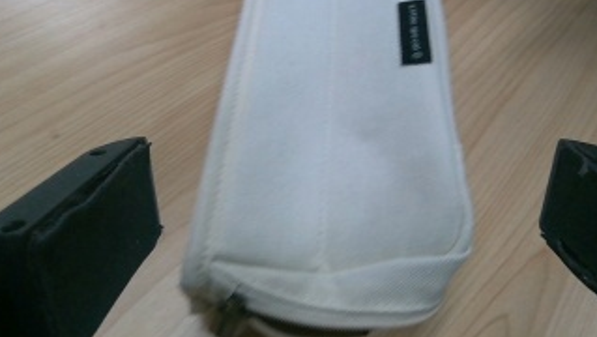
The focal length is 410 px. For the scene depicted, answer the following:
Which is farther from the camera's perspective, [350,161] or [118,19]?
[118,19]

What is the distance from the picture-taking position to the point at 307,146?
0.506ft

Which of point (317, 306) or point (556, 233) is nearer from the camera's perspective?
point (556, 233)

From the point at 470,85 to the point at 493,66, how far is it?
0.03 metres

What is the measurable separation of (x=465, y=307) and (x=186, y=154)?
14.5 centimetres

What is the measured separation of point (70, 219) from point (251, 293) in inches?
2.81

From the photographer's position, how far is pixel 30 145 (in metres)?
0.20

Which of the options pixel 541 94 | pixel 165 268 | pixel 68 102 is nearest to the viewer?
pixel 165 268

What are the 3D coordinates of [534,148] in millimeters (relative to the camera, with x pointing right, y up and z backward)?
(129, 11, -214)

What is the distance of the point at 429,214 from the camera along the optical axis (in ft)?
0.43

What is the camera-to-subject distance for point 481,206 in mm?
194

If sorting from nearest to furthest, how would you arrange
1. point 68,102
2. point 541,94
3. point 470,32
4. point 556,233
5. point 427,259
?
1. point 556,233
2. point 427,259
3. point 68,102
4. point 541,94
5. point 470,32

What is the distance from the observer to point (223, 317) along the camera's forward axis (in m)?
0.13

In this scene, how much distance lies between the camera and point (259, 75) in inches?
6.62

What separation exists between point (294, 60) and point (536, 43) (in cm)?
18.3

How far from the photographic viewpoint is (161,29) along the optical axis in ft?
0.80

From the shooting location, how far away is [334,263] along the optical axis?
13.5 centimetres

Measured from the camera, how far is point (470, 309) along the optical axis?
0.555 feet

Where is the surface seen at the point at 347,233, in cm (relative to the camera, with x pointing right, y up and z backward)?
(1.7, -2.2, -13.7)

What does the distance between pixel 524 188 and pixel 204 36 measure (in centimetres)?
19.7

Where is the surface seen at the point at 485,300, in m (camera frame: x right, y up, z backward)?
(0.081, -0.057, -0.171)

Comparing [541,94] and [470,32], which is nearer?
[541,94]
